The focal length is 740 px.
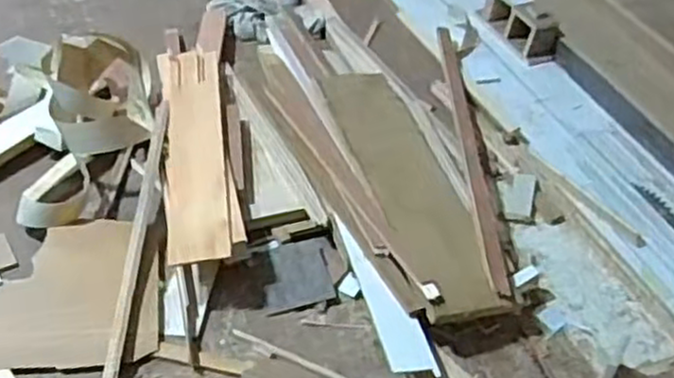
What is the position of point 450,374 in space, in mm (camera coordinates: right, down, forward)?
(111, 183, 731)

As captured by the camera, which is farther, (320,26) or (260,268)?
(320,26)

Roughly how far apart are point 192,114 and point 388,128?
244 millimetres

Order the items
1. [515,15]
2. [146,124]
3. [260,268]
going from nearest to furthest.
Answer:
[260,268] < [146,124] < [515,15]

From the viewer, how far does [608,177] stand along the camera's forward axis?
0.962 meters

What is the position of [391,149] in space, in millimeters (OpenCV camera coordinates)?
(65, -47, 900)

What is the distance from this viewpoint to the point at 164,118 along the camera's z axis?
0.900 metres

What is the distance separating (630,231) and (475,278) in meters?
0.250

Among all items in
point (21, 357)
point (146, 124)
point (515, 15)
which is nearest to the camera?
point (21, 357)

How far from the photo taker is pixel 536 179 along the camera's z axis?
0.925 meters

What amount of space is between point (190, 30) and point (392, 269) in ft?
1.763

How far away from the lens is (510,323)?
79.0 centimetres

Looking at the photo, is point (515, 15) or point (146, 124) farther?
point (515, 15)

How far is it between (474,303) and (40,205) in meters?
0.484

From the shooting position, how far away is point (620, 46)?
1.180 meters

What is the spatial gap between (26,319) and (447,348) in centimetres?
42.9

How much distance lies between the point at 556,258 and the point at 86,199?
54.3 centimetres

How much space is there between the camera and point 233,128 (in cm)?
88.9

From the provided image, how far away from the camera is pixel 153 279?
0.762 metres

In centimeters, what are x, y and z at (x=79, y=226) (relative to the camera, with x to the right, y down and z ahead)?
(-28.4, 4.1, 79.4)

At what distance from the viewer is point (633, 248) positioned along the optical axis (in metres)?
0.877

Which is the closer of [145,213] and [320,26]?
[145,213]

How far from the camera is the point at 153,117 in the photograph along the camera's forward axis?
91.0 centimetres
